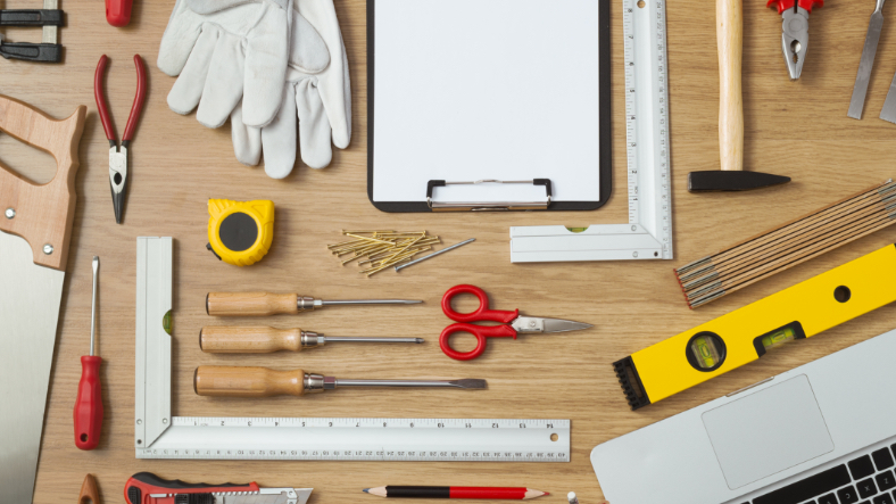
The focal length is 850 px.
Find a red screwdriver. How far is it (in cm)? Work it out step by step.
Location: (90, 386)
Edges: (85, 451), (97, 256)
Size in pixels = sqrt((97 - 85)^2 + (451 - 256)^2) = 195 px
Actual size: about 18.3 cm
Depth = focal length * actual size / size in pixels = 850 * 18.3 / 195 = 79.8 cm
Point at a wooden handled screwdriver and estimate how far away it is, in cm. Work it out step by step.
Location: (292, 381)
Edges: (192, 381), (484, 385)
Size in pixels = sqrt((484 - 192)^2 + (385 - 381)^2) = 292 px
Actual size: about 27.3 cm
Depth = focal length * actual size / size in pixels = 850 * 27.3 / 292 = 79.5 cm
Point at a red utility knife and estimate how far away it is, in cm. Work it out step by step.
Location: (207, 497)
Edges: (124, 495), (306, 501)
Size in pixels = sqrt((306 - 124)^2 + (501 - 495)^2) = 182 px
Actual size: about 17.0 cm
Depth = focal length * actual size / size in pixels = 850 * 17.0 / 182 = 79.4 cm
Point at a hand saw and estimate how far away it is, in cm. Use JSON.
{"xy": [14, 289], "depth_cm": 82.1}
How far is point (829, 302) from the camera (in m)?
0.800
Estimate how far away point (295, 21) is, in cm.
82.4
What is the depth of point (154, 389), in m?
0.815
